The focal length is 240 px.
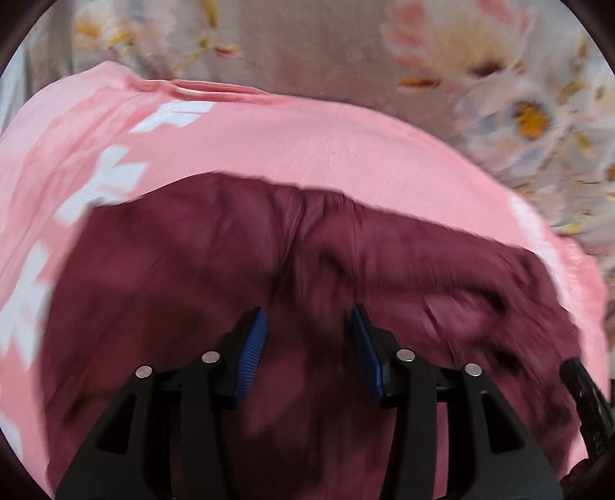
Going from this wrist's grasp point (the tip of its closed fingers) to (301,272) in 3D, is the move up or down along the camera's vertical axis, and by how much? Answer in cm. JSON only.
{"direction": "up", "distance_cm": 2.3}

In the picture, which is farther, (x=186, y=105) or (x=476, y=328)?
(x=186, y=105)

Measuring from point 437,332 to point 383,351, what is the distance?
0.073m

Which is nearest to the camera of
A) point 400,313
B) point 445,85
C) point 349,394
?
point 349,394

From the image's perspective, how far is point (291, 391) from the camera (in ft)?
0.307

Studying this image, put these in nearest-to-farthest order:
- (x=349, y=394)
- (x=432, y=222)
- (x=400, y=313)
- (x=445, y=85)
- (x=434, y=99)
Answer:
(x=349, y=394)
(x=400, y=313)
(x=432, y=222)
(x=445, y=85)
(x=434, y=99)

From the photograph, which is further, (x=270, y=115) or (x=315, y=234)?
(x=270, y=115)

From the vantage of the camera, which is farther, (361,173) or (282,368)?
(361,173)

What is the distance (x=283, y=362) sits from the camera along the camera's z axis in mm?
100

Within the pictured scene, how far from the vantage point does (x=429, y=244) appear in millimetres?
164

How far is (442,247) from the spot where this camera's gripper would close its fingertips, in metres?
0.119

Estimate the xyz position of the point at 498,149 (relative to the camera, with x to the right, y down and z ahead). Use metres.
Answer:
(0.308, -0.161, 0.264)

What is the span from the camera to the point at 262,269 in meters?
0.124

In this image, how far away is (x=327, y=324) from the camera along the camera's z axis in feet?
0.369

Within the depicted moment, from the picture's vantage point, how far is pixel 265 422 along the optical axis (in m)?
0.083

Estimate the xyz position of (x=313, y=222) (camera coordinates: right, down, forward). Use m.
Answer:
(0.004, -0.016, 0.142)

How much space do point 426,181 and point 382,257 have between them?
138 millimetres

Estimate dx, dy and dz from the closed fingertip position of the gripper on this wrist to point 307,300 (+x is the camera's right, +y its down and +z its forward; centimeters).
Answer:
(0.0, -1.0, -1.4)

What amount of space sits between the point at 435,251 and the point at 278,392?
0.472 ft

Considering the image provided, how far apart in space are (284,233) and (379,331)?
7.5 cm

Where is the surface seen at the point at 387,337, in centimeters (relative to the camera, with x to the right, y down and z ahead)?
(3.2, 3.5, 8.7)

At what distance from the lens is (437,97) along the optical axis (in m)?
0.233

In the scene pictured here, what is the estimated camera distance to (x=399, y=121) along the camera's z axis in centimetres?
28.4

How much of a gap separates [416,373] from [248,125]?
0.879 feet

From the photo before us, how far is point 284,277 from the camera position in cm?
12.3

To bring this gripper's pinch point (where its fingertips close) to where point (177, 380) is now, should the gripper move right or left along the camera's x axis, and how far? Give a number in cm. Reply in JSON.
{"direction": "left", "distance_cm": 4.3}

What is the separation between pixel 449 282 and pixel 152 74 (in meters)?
0.490
